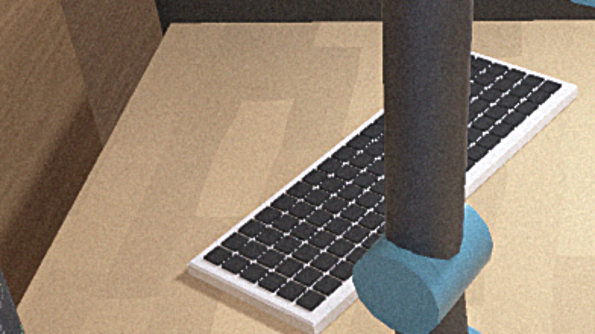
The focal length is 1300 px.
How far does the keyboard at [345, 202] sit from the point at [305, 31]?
30.6 cm
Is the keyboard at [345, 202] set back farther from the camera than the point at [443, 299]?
yes
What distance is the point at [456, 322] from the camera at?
82.3 cm
